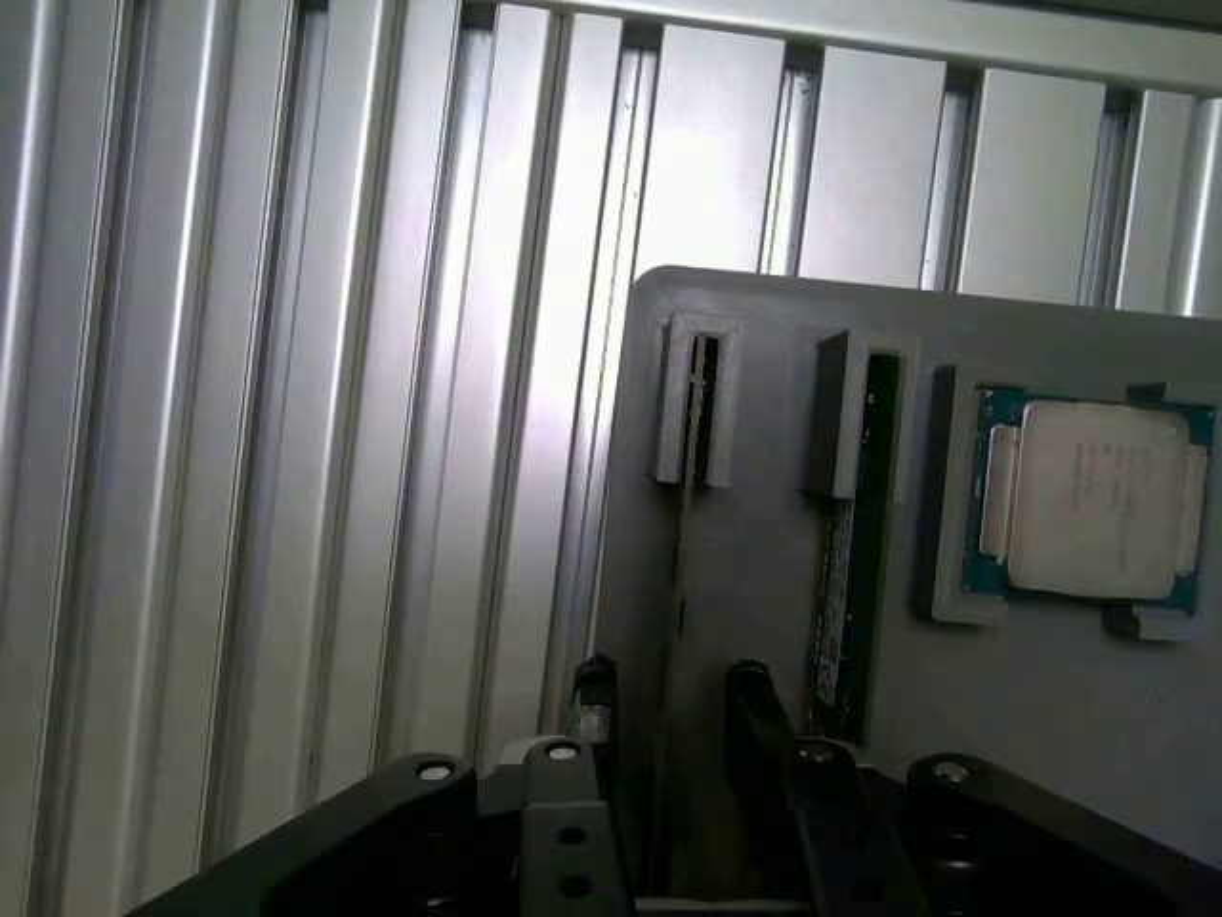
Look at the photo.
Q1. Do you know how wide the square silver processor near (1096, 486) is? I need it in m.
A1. 0.049 meters

